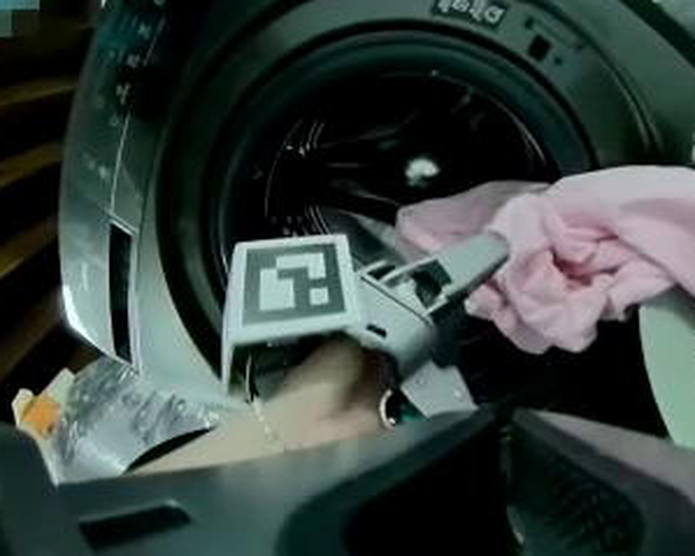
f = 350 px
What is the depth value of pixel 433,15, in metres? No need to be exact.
0.23m
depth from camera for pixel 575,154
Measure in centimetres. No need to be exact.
25cm
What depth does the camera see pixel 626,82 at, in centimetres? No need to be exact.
20cm
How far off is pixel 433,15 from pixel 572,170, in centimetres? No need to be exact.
18cm
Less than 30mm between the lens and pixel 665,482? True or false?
false
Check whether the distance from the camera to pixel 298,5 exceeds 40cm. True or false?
false
